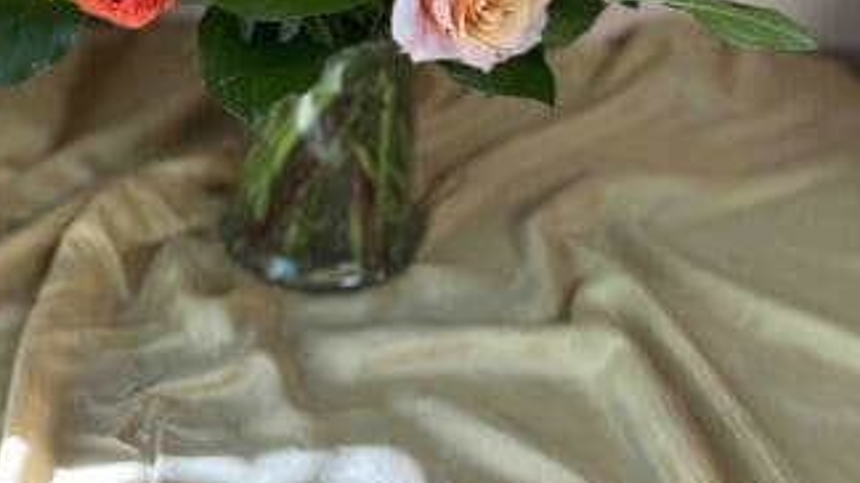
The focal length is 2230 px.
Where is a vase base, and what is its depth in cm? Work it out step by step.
Location: (325, 269)
Edges: (240, 264), (412, 258)
Apparent size = √((412 − 240)² + (264 − 258)²) = 172 px
Real size ≈ 10.9 cm
Distance = focal length × real size / apparent size = 2230 × 10.9 / 172 = 141.3 cm
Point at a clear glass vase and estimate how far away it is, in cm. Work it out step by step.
Location: (333, 179)
Edges: (290, 285), (386, 43)
Apparent size = √((386 − 290)² + (285 − 43)²) = 260 px
Real size ≈ 16.4 cm
Distance = focal length × real size / apparent size = 2230 × 16.4 / 260 = 140.7 cm
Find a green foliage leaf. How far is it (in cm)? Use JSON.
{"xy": [720, 14], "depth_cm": 118.5}
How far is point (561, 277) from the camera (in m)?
1.427
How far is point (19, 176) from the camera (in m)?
1.510
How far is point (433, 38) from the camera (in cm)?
117.4
